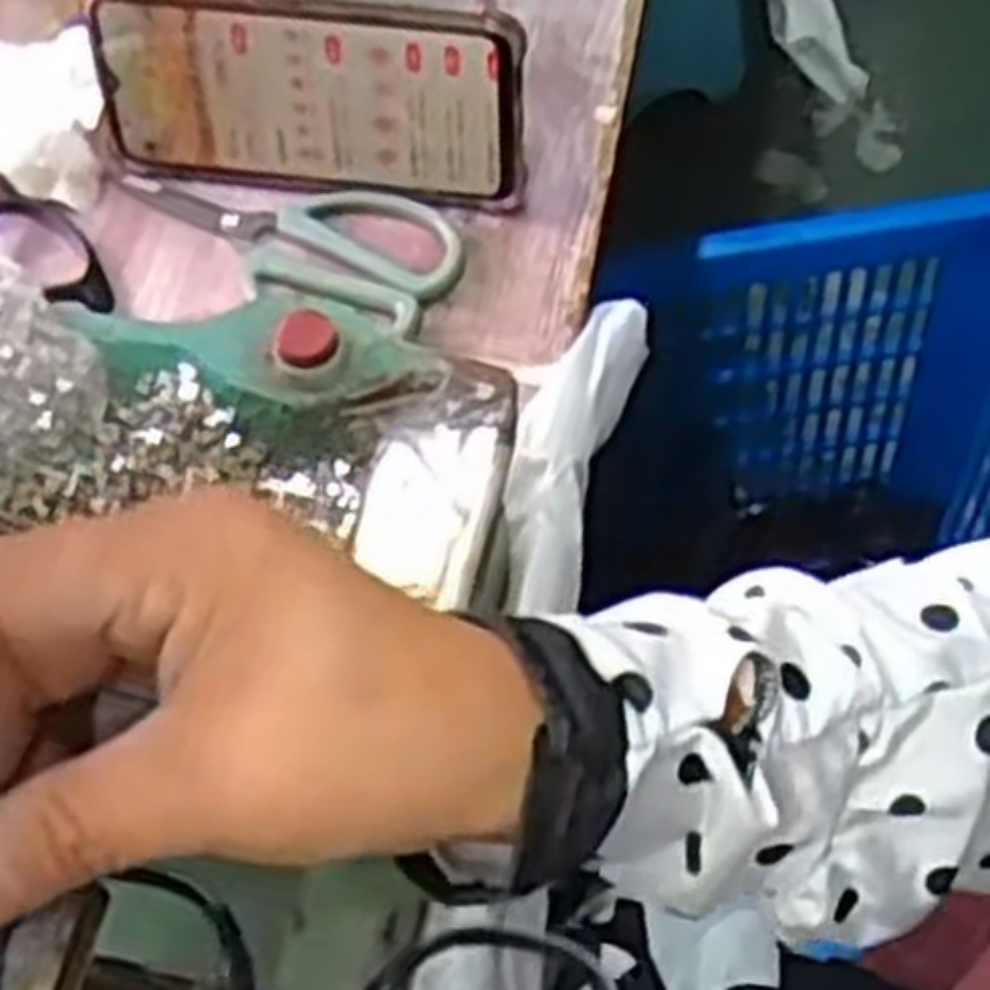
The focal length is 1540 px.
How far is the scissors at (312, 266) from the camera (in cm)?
60.7
